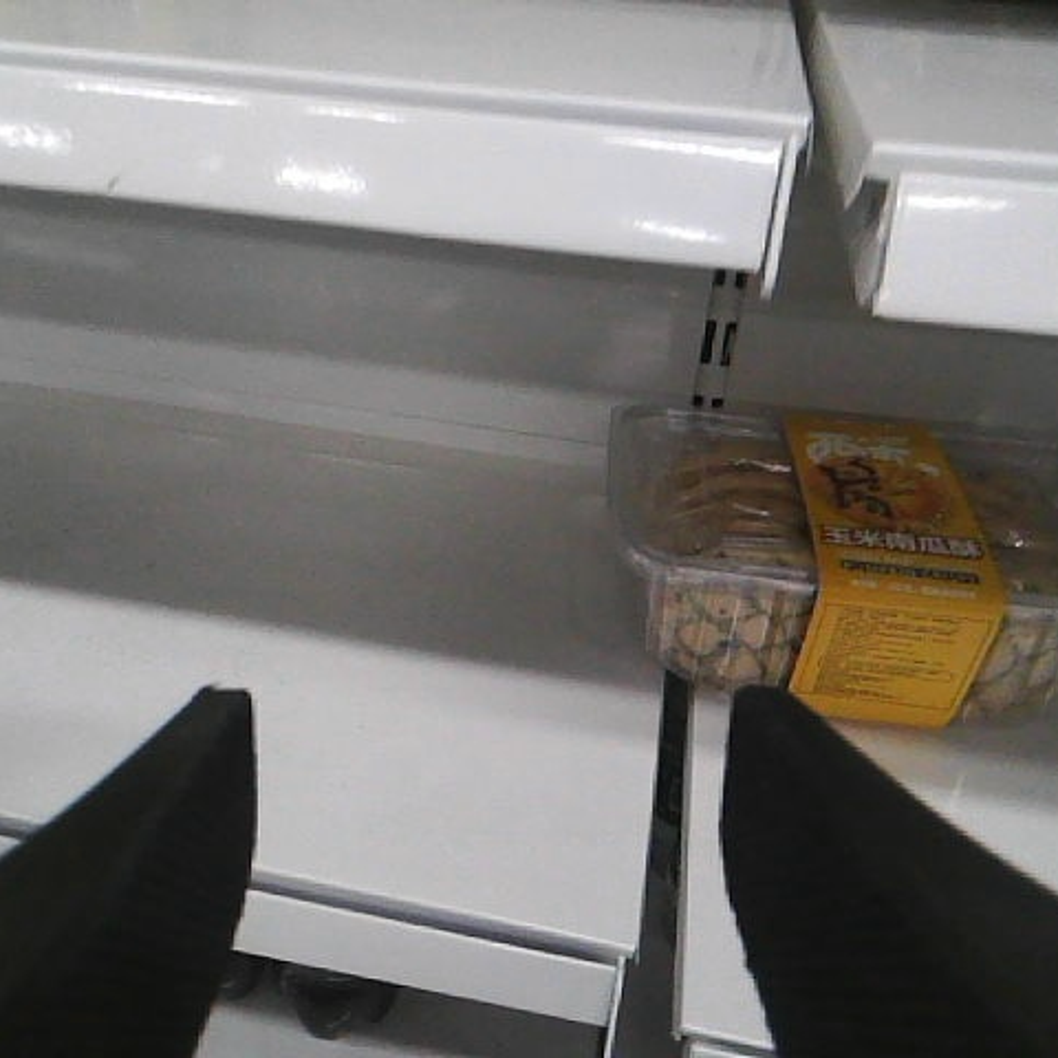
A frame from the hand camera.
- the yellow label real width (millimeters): 74
